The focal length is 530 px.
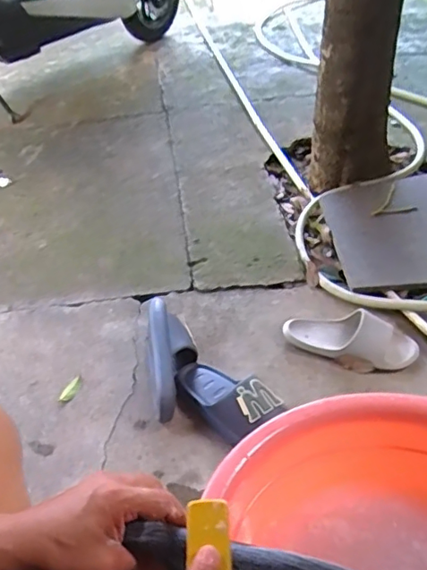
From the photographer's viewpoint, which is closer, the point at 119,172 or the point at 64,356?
the point at 64,356

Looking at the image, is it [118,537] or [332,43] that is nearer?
[118,537]

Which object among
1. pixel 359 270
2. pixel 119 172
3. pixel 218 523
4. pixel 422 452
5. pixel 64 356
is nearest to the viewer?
pixel 218 523

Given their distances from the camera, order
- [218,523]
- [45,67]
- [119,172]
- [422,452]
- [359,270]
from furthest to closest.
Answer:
[45,67] > [119,172] > [359,270] > [422,452] > [218,523]

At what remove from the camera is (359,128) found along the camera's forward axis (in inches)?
59.02

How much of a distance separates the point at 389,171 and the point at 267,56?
1.161 metres

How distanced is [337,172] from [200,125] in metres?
0.650

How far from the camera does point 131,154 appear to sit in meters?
1.909

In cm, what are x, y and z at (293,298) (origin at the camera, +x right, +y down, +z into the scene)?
(19.2, 3.7, 133.6)

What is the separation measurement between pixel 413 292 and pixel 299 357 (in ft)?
1.120

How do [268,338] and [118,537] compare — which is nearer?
[118,537]

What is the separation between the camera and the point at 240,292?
1.351 metres

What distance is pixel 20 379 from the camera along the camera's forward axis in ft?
3.686

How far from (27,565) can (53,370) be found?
31.31 inches

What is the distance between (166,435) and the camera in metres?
1.031

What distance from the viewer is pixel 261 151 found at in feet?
6.129

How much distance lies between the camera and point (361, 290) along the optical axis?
51.81 inches

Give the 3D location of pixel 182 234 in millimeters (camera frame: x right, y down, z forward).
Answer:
(-90, -135, 1519)

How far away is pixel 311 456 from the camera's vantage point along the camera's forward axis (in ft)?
2.196

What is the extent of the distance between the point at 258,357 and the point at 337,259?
0.385m

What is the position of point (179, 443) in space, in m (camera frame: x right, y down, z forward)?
(-0.066, 0.309, 1.007)

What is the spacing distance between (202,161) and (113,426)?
105.7cm

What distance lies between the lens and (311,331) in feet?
3.982
